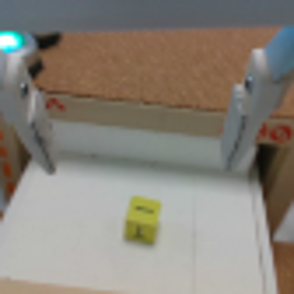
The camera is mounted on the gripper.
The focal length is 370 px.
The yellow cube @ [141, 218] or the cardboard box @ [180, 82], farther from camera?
the cardboard box

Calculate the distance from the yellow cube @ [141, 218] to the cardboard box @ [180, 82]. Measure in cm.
17.3 cm

